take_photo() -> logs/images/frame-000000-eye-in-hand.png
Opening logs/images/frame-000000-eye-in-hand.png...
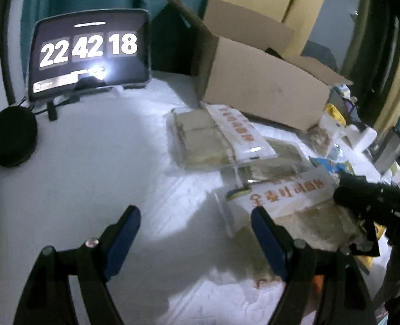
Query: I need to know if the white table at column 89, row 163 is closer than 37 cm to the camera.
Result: yes
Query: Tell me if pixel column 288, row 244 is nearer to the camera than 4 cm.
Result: no
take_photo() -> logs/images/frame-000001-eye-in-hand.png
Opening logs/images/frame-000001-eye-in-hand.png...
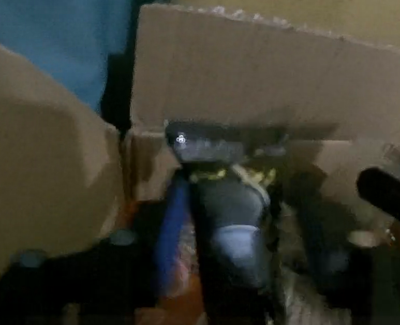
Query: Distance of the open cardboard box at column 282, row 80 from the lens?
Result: 21.0 cm
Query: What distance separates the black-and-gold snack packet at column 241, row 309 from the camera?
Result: 9.6 cm
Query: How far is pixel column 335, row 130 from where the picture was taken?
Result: 26.6 cm
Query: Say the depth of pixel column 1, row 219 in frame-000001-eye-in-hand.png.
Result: 11.8 cm
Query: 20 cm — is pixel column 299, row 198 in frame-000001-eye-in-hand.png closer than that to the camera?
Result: yes
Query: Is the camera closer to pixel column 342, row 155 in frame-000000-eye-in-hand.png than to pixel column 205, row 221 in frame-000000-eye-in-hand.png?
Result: no
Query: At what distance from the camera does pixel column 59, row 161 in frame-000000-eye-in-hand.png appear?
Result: 14.1 cm
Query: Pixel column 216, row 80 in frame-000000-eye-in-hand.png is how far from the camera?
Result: 23.3 cm
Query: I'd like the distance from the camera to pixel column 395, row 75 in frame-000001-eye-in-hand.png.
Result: 21.2 cm
